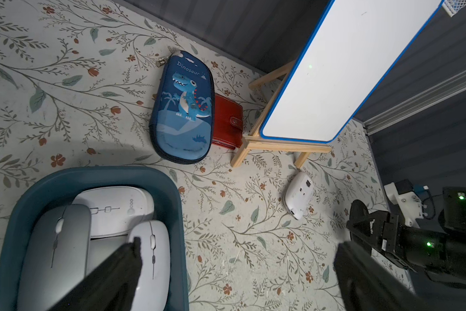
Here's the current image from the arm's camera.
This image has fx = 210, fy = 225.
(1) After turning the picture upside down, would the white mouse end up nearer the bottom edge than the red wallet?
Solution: no
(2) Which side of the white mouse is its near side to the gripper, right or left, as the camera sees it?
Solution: left
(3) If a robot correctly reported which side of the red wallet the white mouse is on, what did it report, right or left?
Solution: right
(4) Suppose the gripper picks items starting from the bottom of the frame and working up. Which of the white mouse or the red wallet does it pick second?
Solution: the red wallet
